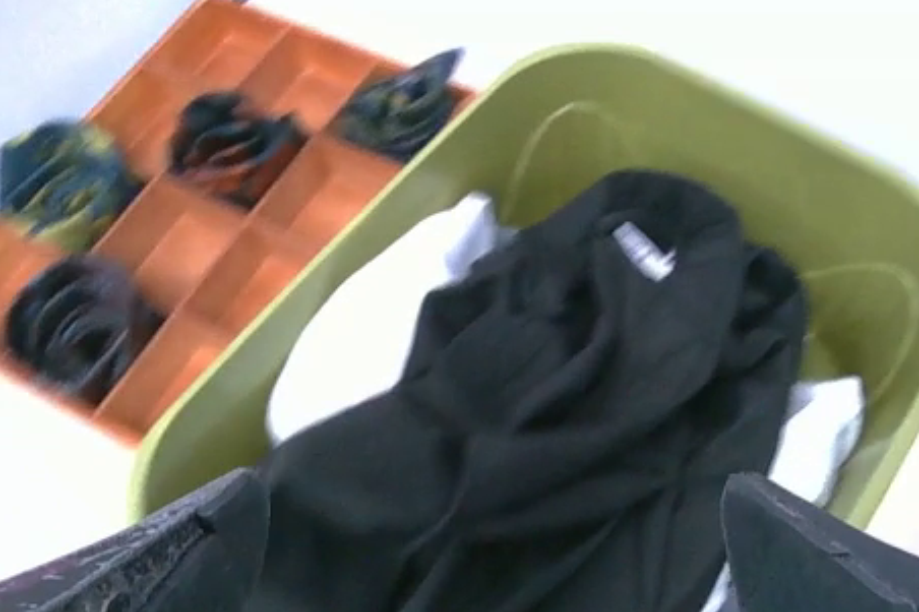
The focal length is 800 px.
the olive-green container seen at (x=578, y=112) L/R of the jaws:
right
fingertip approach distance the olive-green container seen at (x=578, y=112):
35.3 cm
